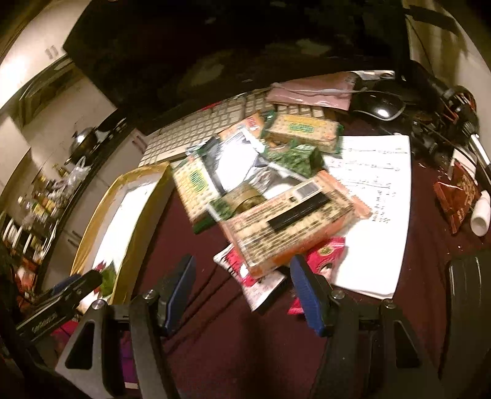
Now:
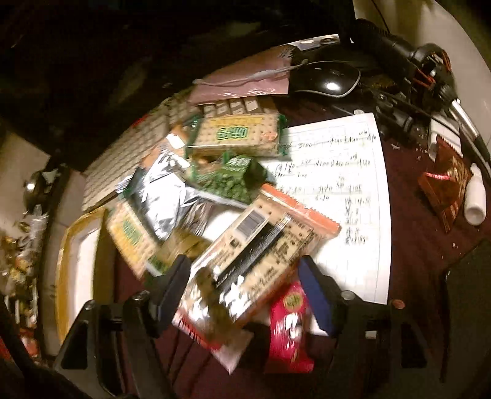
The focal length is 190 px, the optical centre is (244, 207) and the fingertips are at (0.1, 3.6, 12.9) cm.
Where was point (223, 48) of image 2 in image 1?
[297, 62]
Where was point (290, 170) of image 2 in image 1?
[340, 165]
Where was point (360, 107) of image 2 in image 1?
[399, 131]
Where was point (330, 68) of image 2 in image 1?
[382, 97]
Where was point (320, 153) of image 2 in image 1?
[364, 157]
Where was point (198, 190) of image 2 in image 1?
[268, 162]
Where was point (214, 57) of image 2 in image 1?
[291, 69]
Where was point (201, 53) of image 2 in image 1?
[277, 61]
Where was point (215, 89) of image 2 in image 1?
[290, 94]
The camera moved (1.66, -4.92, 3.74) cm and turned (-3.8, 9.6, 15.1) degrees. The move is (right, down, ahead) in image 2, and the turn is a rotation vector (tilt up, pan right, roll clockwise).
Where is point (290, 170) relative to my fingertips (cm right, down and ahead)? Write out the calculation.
In image 1: (340, 165)
Lens distortion: too large to triangulate
Depth ~ 15.3 cm
Right of the camera ~ 3.9 cm
Down from the camera ~ -3.1 cm
From the fingertips = (right, down, depth) - fingertips = (3.9, -3.1, 15.3) - (0.1, 3.6, 12.9) = (3.8, -6.7, 2.4) cm
Between the fingers? no
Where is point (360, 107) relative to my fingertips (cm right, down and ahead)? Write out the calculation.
In image 1: (399, 131)
Lens distortion: too large to triangulate
Depth ~ 13.8 cm
Right of the camera ~ 11.1 cm
Down from the camera ~ -9.6 cm
From the fingertips = (right, down, depth) - fingertips = (11.1, -9.6, 13.8) - (0.1, 3.6, 12.9) = (11.0, -13.2, 0.9) cm
Between the fingers? no
